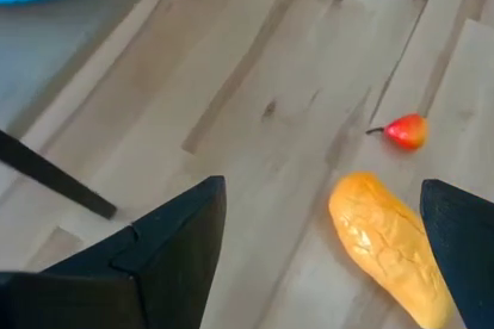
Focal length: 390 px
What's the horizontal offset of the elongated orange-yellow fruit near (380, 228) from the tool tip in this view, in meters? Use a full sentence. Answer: For the fingers to line up with the elongated orange-yellow fruit near (380, 228), the hand should shift 0.050 m right.
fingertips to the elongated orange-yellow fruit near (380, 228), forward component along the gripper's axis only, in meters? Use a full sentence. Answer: Moving straight along its axis, the tool tip reaches the level of the elongated orange-yellow fruit near (380, 228) after 0.123 m.
